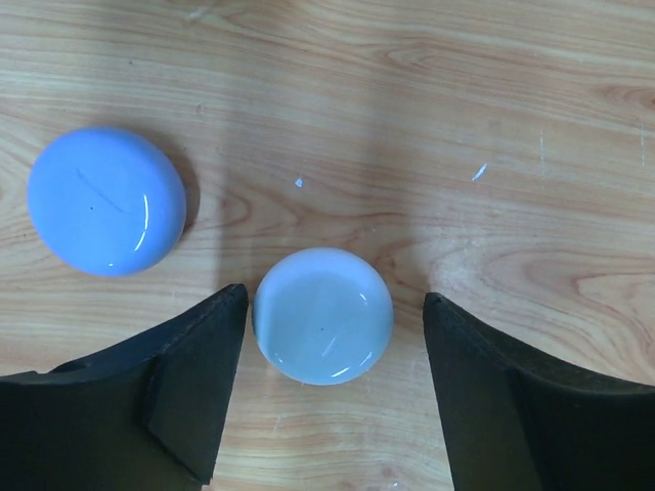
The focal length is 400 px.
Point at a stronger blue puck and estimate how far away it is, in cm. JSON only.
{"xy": [107, 201], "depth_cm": 12.4}
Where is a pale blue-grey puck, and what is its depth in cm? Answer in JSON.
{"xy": [322, 316], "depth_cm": 13.2}
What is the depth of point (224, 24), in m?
0.132
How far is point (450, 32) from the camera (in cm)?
13.2
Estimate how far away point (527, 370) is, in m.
0.077
